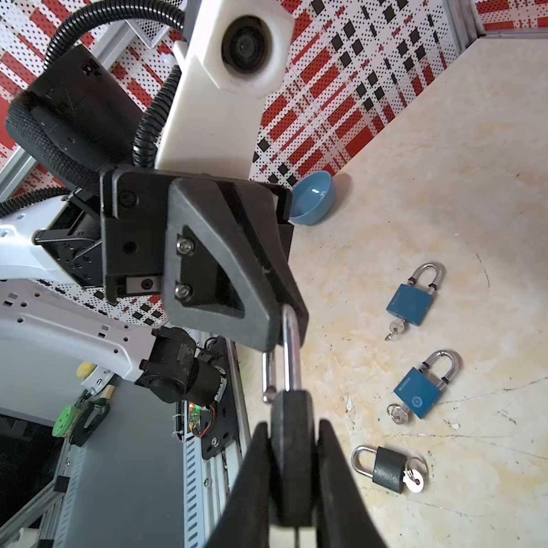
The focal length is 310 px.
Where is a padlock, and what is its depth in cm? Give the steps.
Pixel: (420, 389)
Endpoints: (406, 406), (451, 350)
Size in pixels = sqrt((451 - 406)^2 + (406 - 350)^2) = 72 px
Actual size ≈ 7.5 cm
Depth = focal length * actual size / size in pixels = 310 * 7.5 / 72 = 32.3 cm
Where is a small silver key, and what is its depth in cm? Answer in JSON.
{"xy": [398, 324], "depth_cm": 38.4}
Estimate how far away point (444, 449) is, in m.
0.293
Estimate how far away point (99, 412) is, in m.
0.737
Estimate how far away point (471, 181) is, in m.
0.435
